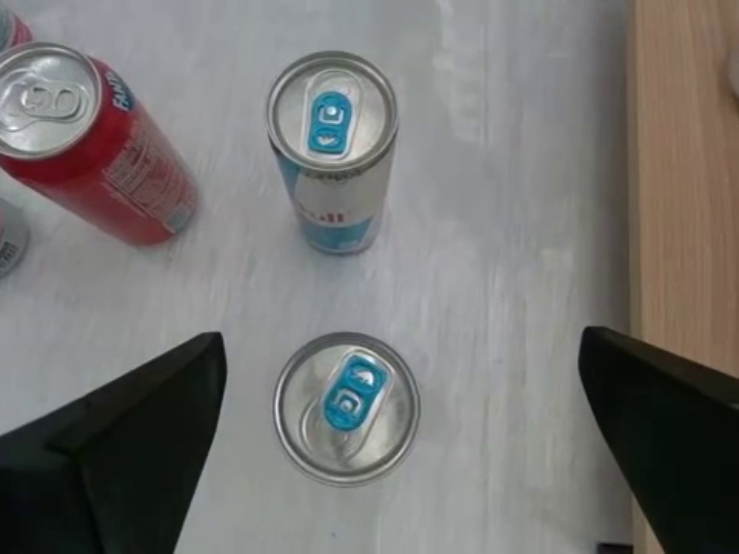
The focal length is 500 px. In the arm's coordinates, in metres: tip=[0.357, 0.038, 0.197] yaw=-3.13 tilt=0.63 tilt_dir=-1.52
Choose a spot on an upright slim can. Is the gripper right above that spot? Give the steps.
Upright slim can: at (344, 407)
Spot straight below the gripper: (391, 384)
Offset right in the image ≈ -0.016 m
Offset up in the image ≈ -0.008 m
Image right, in the arm's axes = (cos(yaw), sin(yaw)) = (cos(-3.13), sin(-3.13)) = (-1.000, -0.012)
Image up, in the arm's axes = (-sin(yaw), cos(yaw)) = (0.012, -1.000)
Move = offset right · image right + offset up · image up = -0.016 · (-1.000, -0.012) + (-0.008) · (0.012, -1.000) = (0.016, 0.008) m
Goal = tip + move = (0.357, 0.038) + (0.016, 0.008) = (0.373, 0.046) m
Distance to move = √(0.016² + 0.008²) = 0.018 m
Lined up (within 0.02 m)? 0.018 < 0.02, so yes
